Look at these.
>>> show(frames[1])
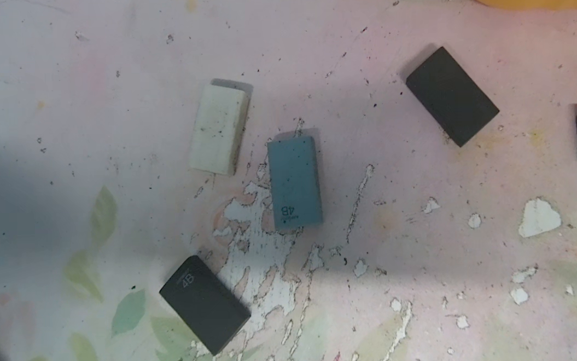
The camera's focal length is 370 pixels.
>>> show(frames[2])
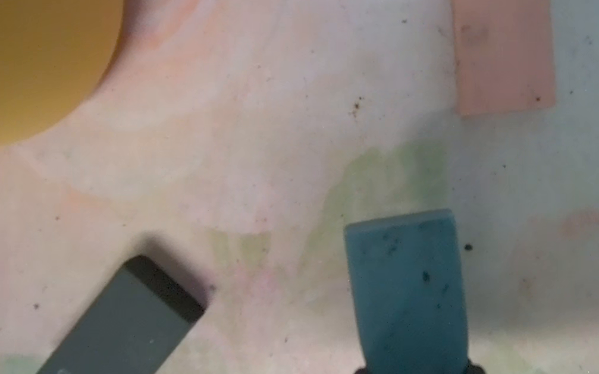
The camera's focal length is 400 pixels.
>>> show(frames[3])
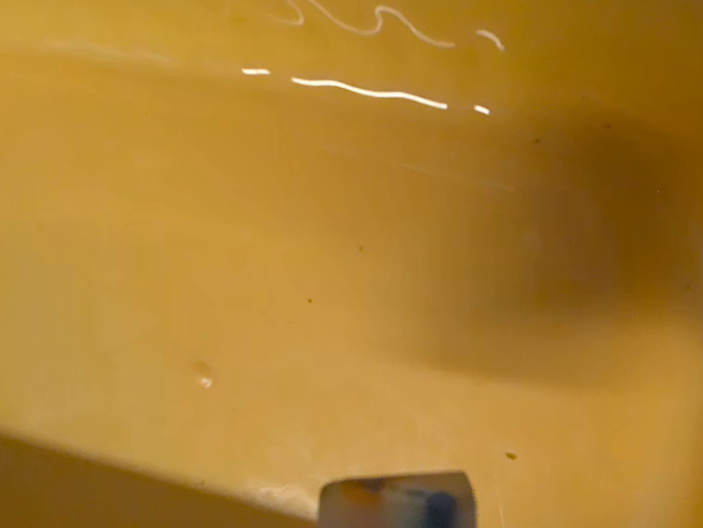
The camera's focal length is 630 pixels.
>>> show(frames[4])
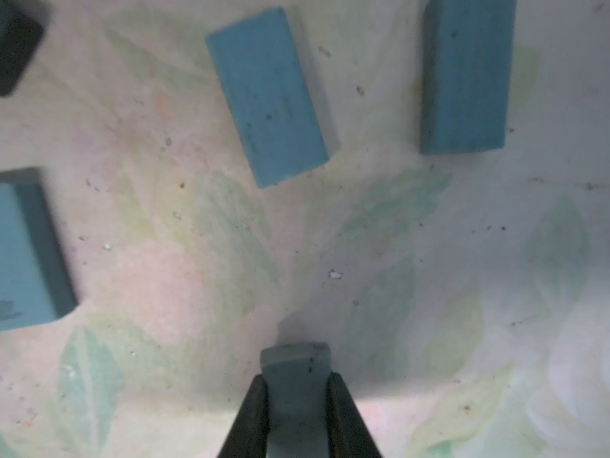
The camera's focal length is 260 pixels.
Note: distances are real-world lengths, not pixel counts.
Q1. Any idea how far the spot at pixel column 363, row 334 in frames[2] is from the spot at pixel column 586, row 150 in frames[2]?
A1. 7.7 cm.

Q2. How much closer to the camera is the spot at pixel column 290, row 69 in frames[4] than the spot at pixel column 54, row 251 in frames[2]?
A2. 6.9 cm.

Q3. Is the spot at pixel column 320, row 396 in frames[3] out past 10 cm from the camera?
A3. Yes.

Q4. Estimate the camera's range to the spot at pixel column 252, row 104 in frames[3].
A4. 14.3 cm.

